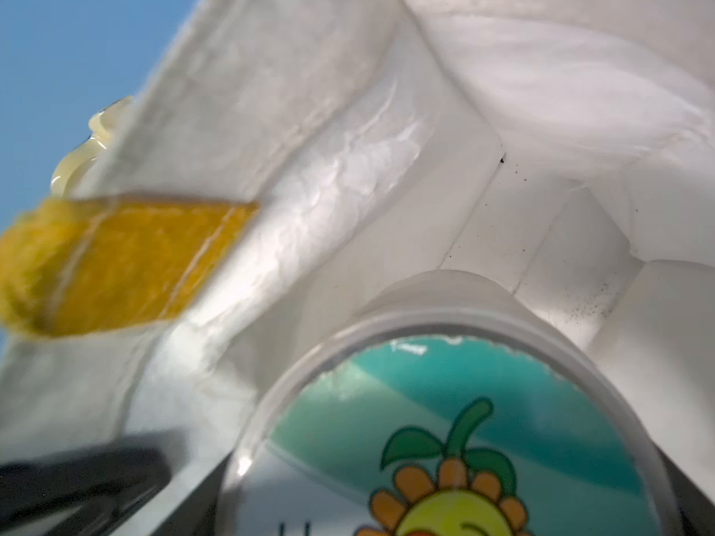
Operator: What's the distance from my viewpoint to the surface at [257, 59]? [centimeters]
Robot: Around 6.6 cm.
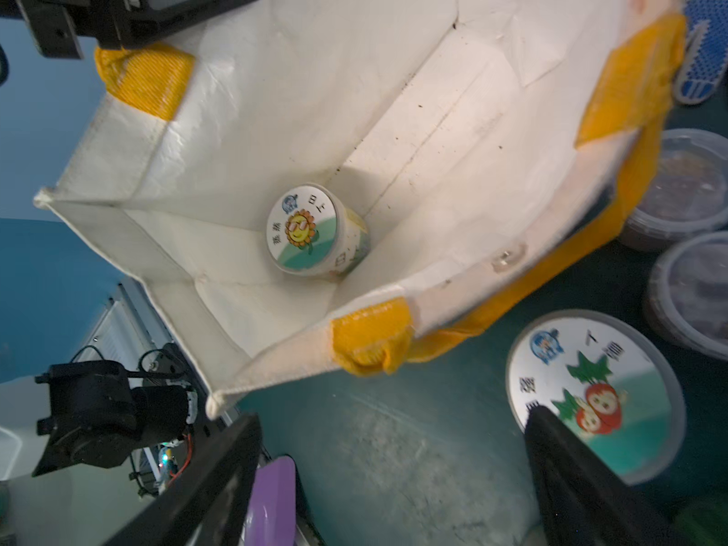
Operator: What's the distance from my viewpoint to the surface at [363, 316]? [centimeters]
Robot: Around 13.1 cm.
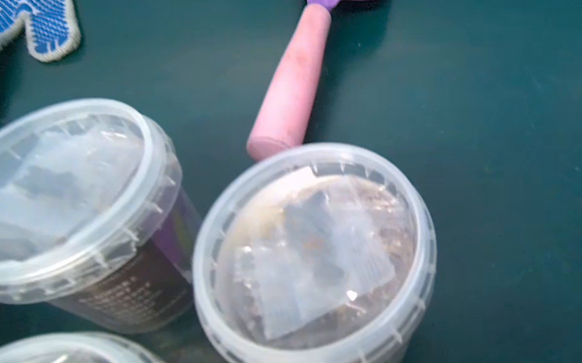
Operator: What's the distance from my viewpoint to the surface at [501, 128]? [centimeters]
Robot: Around 20.7 cm.
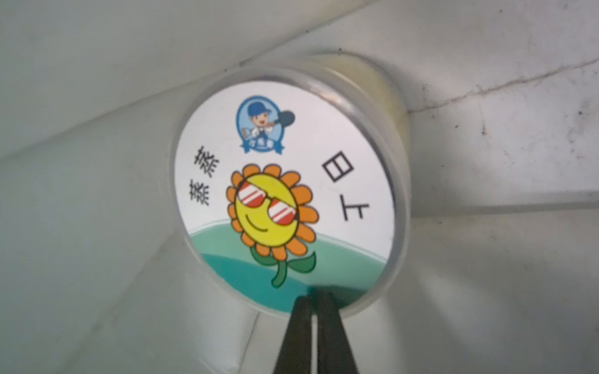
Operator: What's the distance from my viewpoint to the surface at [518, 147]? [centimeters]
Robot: Around 12.7 cm.
